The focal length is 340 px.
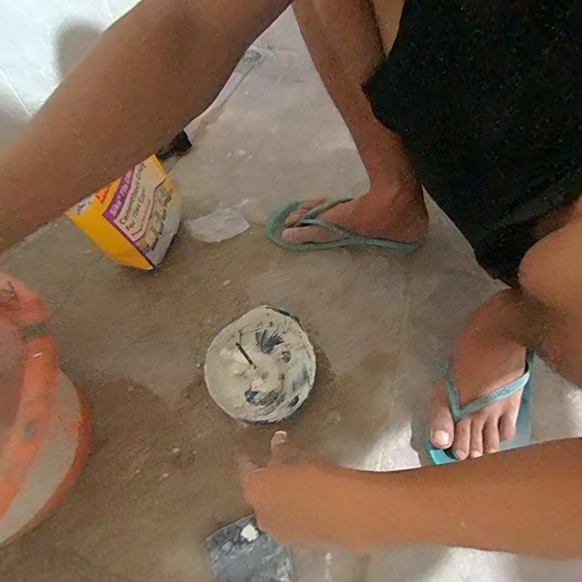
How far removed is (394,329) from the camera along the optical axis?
506 millimetres

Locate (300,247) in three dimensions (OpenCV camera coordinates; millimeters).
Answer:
(16, -74, 578)

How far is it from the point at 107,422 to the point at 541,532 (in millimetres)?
442

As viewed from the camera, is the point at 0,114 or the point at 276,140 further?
the point at 276,140

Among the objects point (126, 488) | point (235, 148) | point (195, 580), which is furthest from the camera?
point (235, 148)

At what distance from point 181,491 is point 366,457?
0.724 feet

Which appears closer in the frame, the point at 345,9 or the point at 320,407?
the point at 345,9

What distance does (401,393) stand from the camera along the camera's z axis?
44.9cm

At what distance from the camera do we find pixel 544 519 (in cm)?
21.2

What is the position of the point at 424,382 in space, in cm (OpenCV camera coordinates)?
(17.3, 11.9, 44.3)

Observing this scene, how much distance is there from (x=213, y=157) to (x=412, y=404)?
59.3 centimetres

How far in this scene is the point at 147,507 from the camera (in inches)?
15.01

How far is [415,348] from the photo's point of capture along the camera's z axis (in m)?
0.484

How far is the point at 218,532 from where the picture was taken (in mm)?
364

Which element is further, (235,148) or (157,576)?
(235,148)

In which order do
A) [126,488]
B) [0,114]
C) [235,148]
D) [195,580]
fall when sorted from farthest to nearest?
[235,148] > [0,114] > [126,488] > [195,580]

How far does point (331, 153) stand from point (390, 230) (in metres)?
0.266

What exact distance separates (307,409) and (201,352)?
17.0 cm

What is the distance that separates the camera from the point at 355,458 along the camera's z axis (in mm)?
412

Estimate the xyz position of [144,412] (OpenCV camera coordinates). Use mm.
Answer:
(-189, 157, 438)

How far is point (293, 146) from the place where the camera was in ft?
2.427

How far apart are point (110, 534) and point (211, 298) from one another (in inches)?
12.16

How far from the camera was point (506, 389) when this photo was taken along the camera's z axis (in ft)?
1.350
